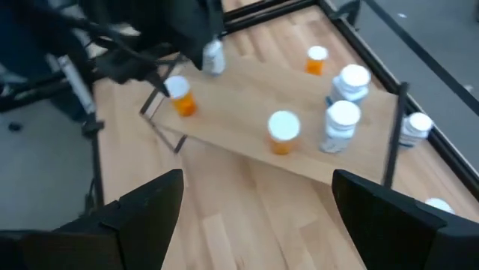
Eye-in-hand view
| the orange-bodied bottle located at [177, 83] left/right of gripper | Left. |
| required lateral move for the white bottle located at [343, 112] | Right. |
| forward distance from the jaw tips along the approach axis to the orange-bodied bottle located at [177, 83] | 0.31 m. |
